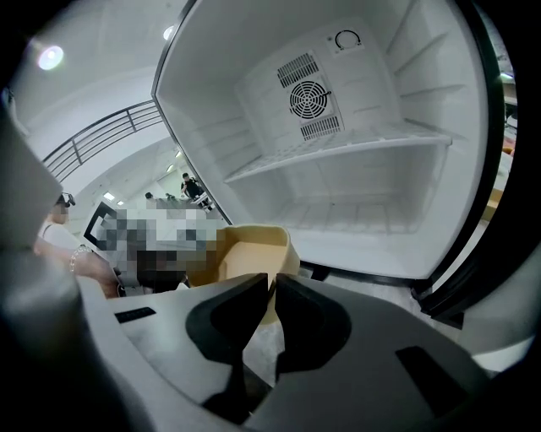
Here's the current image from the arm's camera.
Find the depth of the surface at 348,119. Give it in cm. ~20.1 centimeters
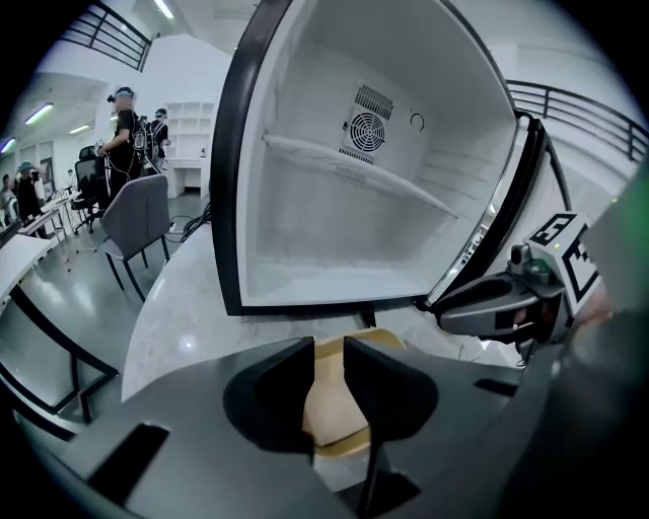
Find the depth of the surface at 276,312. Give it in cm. ~19.7 centimeters
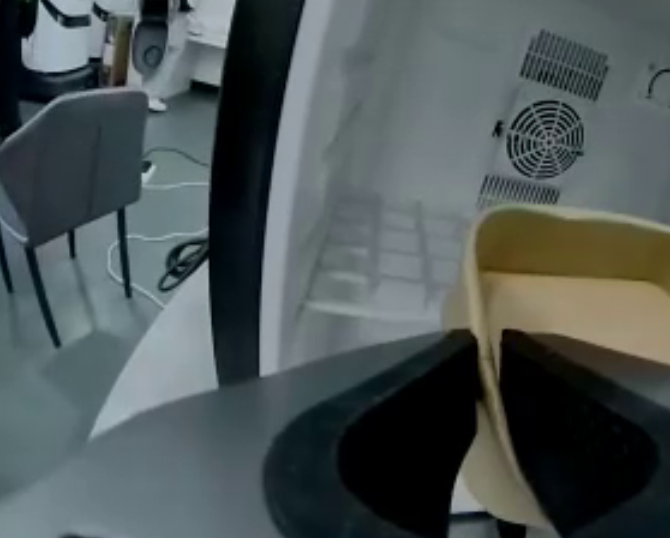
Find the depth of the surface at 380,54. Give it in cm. ~26.3 centimeters
